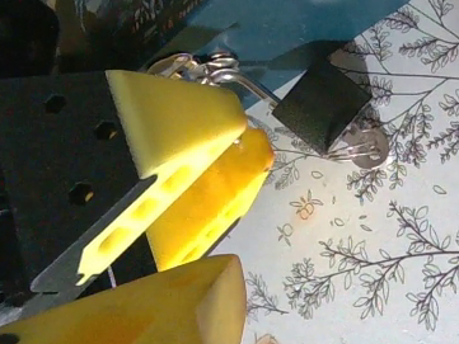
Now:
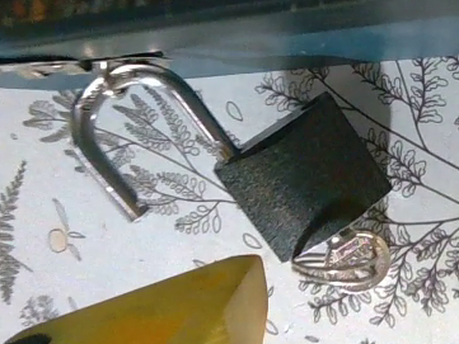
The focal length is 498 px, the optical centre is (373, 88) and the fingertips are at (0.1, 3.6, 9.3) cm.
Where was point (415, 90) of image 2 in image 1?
[375, 45]
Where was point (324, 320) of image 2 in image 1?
[366, 201]
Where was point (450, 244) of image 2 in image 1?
[417, 119]
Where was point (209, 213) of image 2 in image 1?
[291, 170]
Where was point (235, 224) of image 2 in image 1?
[306, 168]
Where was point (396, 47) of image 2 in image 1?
[344, 18]
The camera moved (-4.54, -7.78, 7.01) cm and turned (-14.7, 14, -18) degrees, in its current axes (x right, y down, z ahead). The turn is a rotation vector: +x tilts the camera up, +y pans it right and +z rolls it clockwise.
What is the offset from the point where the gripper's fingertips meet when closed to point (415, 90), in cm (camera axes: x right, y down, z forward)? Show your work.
Match in image 1: (375, 45)
Lens distortion: small
With the camera's turn undone = (375, 45) rotated by (14.7, -14, 18) degrees = (285, -108)
Shift in y = -108 - 90 = -198 px
Pixels from centre = -108 - 88 = -196 px
Depth = (focal length * move down - pixels from centre * move ahead) / shift = (498 * (-7.78) - (-196) * 7.01) / (-198) = (-3874.44 - (-1373.96)) / (-198) = -2500.48 / (-198) = 12.6 cm
Right of the camera = (x - centre x) * depth / focal length = (415 - 373) * 12.6 / 498 = 1.1 cm
Down from the camera = (y - centre y) * depth / focal length = (90 - 88) * 12.6 / 498 = 0.1 cm
From the fingertips = (right, down, depth) - fingertips = (1.1, 0.1, 12.6) - (0.1, 3.6, 9.3) = (1.0, -3.5, 3.3) cm
Is that point where the fingertips would close? no
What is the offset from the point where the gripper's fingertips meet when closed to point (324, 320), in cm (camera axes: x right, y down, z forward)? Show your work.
Match in image 1: (366, 201)
Lens distortion: small
With the camera's turn undone = (366, 201) rotated by (14.7, -14, 18) degrees = (229, 47)
Shift in y = 47 - 320 = -273 px
Pixels from centre = 47 - 88 = -41 px
Depth = (focal length * move down - pixels from centre * move ahead) / shift = (498 * (-7.78) - (-41) * 7.01) / (-273) = (-3874.44 - (-287.41)) / (-273) = -3587.03 / (-273) = 13.1 cm
Right of the camera = (x - centre x) * depth / focal length = (324 - 373) * 13.1 / 498 = -1.3 cm
Down from the camera = (y - centre y) * depth / focal length = (320 - 88) * 13.1 / 498 = 6.1 cm
From the fingertips = (right, down, depth) - fingertips = (-1.3, 6.1, 13.1) - (0.1, 3.6, 9.3) = (-1.4, 2.5, 3.8) cm
Is that point where the fingertips would close? no
